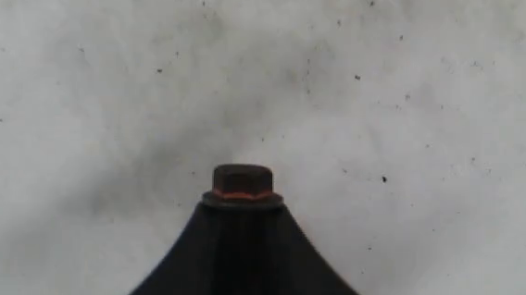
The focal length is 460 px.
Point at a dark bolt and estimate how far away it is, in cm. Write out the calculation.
Pixel: (244, 180)
Edge pixels: (212, 178), (272, 181)
Size in pixels = sqrt((272 - 212)^2 + (181 - 178)^2) = 60 px
Physical size ≈ 1.5 cm
Distance = focal length * physical size / size in pixels = 460 * 1.5 / 60 = 11.5 cm
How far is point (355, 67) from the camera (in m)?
0.164
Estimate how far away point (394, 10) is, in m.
0.168
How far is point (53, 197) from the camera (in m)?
0.145
